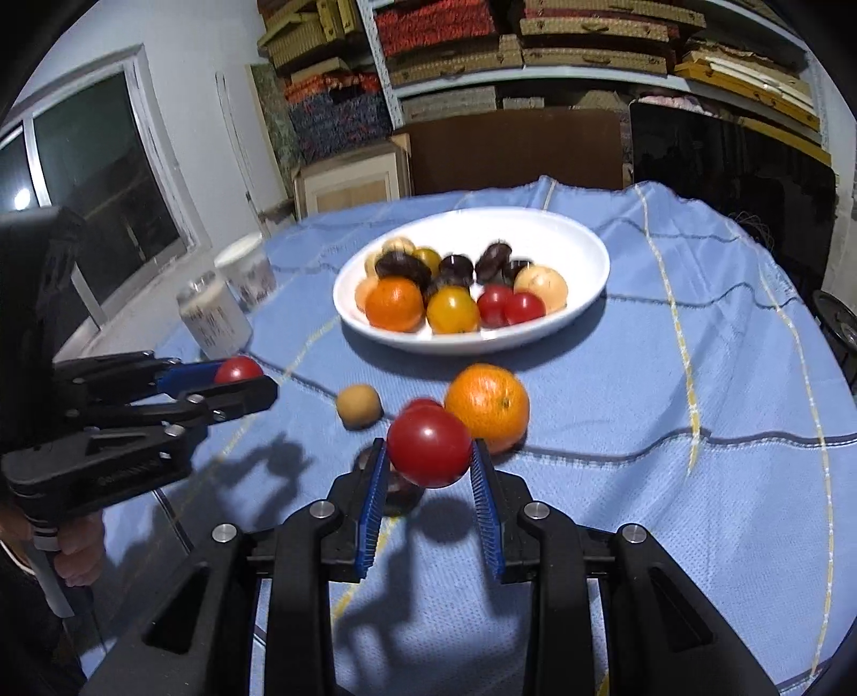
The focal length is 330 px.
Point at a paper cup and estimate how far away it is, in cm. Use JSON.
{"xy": [245, 264], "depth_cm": 34.6}
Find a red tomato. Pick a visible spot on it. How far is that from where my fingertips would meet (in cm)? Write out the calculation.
Where the fingertips would meet: pixel (433, 455), depth ~ 12.9 cm
Red tomato: pixel (429, 443), depth ~ 10.8 cm
Forward = object depth - fingertip depth = 10.8 - 12.9 = -2.1 cm
Right of the fingertips ~ -0.1 cm
Down from the fingertips ~ -1.0 cm
Total distance = sqrt(forward**2 + right**2 + down**2) = sqrt((-2.1)**2 + (-0.1)**2 + (-1.0)**2) = 2.3 cm
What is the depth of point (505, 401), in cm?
16.1
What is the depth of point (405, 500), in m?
0.171
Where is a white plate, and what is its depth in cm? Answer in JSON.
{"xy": [557, 242], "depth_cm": 31.3}
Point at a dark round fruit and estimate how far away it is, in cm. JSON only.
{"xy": [489, 264], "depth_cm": 27.8}
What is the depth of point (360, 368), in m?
0.259
